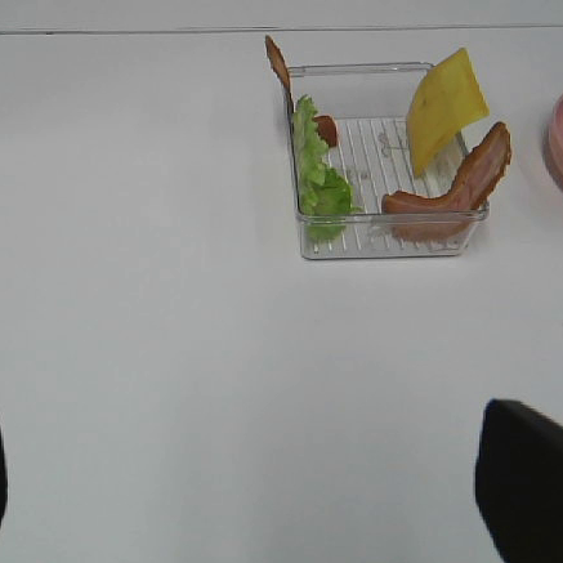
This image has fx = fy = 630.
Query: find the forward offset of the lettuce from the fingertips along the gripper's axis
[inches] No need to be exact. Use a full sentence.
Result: Only counting the approach direction, the lettuce is forward of the fingertip plane by 14 inches.
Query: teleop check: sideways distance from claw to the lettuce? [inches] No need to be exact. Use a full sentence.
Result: The lateral move that lines the hand up with the lettuce is 3 inches to the right.
